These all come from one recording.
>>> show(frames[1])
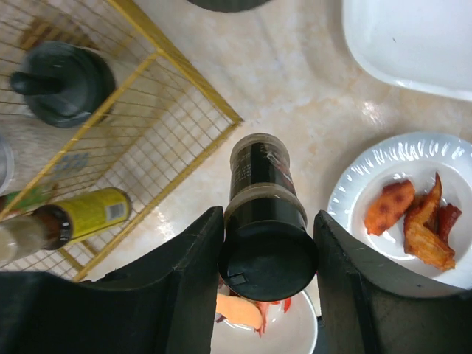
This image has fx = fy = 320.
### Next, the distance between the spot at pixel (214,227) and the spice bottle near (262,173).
4.8 cm.

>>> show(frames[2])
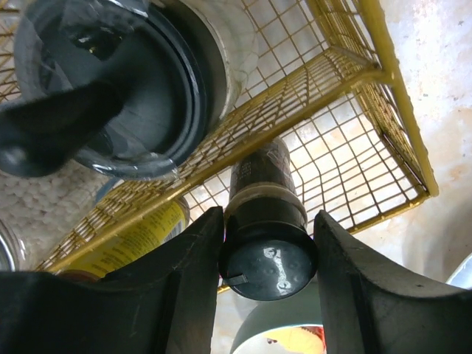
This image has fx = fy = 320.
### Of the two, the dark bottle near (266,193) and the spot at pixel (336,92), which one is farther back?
The dark bottle near (266,193).

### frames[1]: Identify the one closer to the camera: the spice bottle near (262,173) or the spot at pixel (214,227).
The spot at pixel (214,227).

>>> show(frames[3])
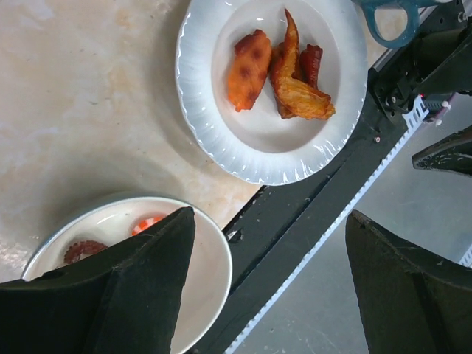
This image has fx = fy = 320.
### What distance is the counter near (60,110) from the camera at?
26.5 cm.

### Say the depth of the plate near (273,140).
33.3 cm.

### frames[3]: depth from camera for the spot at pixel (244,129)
32.0 cm.

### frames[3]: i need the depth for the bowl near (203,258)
31.1 cm.

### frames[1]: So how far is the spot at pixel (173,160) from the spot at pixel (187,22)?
15.9 cm.

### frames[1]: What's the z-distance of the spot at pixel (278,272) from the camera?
12.4 cm.

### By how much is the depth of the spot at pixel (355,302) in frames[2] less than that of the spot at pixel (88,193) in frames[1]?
23.9 cm.

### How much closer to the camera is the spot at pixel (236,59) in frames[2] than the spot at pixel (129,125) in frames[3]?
15.9 cm.

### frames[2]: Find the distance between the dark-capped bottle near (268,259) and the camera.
12.0 cm.

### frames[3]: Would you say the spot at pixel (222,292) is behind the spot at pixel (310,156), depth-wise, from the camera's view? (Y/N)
N.

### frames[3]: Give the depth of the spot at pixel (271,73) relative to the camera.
30.6 cm.

